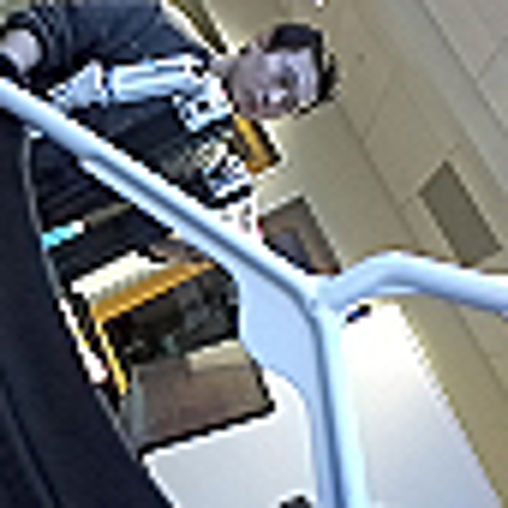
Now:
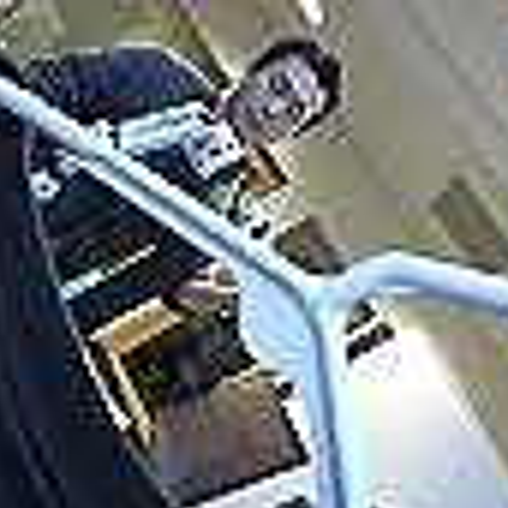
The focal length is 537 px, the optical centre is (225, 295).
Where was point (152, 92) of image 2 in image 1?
[146, 41]
